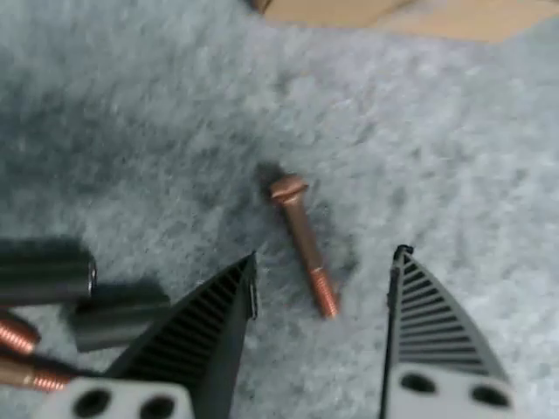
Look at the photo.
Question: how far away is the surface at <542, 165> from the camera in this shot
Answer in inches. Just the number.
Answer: 9.8

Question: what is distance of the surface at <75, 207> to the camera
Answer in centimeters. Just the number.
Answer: 16.3

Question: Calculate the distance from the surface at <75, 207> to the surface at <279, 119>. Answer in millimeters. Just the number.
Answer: 100

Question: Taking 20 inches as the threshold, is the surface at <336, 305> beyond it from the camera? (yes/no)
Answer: no

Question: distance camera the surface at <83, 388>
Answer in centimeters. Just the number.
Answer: 7.2

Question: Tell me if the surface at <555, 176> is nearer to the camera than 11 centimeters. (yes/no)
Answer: no

